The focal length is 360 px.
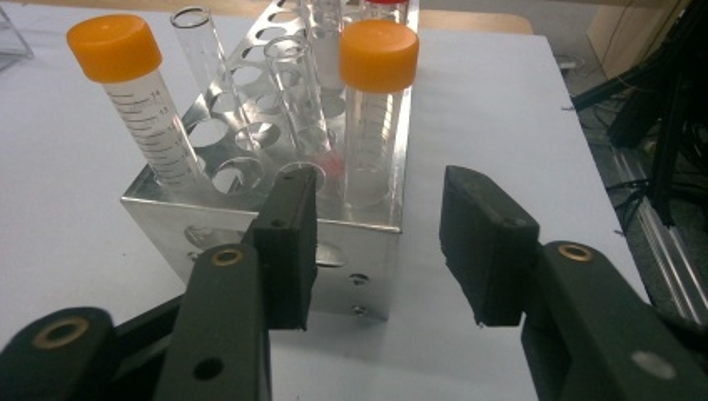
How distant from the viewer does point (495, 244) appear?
0.076 m

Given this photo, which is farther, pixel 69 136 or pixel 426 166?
pixel 69 136

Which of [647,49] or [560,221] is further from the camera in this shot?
[647,49]

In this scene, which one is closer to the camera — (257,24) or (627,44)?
(257,24)

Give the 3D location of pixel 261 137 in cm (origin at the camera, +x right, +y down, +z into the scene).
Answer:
(-3.9, -2.6, 15.3)

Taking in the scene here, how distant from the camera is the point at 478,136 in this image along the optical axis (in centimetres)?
26.7

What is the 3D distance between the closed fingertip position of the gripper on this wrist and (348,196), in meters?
0.021

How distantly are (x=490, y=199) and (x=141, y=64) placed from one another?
3.93 inches

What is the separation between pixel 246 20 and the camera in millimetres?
395

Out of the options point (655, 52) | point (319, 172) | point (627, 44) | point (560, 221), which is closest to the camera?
point (319, 172)

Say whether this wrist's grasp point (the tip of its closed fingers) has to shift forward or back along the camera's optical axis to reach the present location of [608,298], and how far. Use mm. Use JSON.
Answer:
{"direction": "back", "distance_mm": 53}

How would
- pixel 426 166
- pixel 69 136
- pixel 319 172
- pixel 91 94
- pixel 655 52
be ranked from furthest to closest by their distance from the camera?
pixel 655 52
pixel 91 94
pixel 69 136
pixel 426 166
pixel 319 172

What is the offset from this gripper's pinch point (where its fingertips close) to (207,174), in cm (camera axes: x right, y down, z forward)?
(-6.5, -1.6, 2.7)

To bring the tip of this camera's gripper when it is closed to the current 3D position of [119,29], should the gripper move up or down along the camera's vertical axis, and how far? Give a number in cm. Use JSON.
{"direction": "up", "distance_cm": 5.3}

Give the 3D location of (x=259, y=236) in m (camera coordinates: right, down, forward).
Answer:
(-0.019, 0.007, 0.075)

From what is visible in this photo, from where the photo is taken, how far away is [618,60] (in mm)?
1459

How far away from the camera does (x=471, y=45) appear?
357 millimetres

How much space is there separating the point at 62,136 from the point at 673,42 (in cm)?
138.9

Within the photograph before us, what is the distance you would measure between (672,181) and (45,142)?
4.712ft

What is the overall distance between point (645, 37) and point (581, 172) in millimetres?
1497

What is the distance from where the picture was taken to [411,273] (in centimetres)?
19.1

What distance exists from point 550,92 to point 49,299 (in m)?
0.369

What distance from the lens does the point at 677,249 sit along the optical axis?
3.368 feet

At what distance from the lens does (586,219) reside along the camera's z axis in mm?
214

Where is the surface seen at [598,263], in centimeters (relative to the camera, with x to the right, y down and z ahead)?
(4.6, 1.2, 6.8)

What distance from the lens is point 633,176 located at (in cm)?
122.0

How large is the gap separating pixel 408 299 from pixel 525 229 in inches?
4.56
